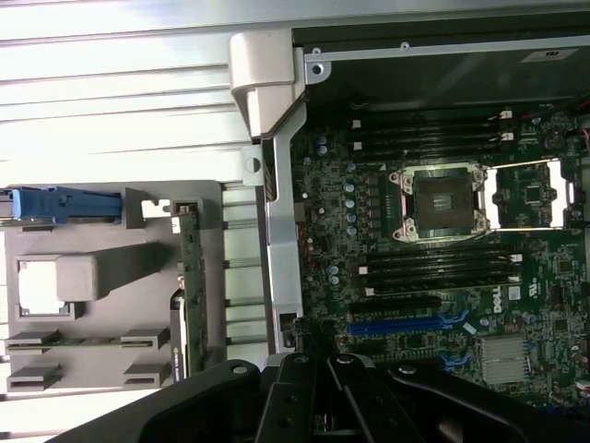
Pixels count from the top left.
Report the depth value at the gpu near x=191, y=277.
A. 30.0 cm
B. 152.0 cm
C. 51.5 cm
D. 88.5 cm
A
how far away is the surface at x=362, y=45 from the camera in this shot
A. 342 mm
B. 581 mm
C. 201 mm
C
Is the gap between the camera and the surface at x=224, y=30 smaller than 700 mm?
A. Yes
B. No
A
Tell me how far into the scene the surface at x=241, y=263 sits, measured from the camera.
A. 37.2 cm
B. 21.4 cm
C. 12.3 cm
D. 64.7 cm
A
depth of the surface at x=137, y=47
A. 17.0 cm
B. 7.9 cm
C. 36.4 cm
C
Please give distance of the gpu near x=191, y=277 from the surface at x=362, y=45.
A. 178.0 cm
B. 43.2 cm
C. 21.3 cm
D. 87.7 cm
C
